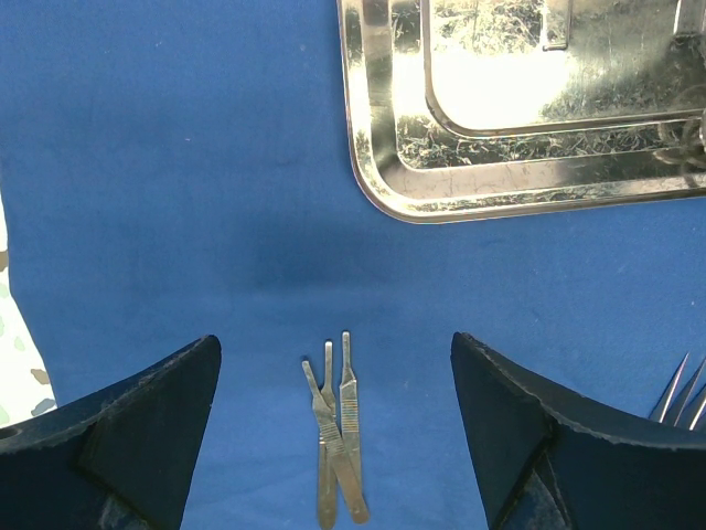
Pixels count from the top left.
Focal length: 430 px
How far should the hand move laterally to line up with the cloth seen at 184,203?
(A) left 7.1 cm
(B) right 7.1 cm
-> A
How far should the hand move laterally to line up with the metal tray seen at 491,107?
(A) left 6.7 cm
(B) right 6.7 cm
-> B
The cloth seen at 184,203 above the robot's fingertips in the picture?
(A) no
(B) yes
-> B
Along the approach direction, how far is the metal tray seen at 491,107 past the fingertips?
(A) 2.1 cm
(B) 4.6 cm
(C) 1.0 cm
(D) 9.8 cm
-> D
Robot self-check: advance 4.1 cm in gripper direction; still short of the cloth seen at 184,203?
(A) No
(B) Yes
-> B
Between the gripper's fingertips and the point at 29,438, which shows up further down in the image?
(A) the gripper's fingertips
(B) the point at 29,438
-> B
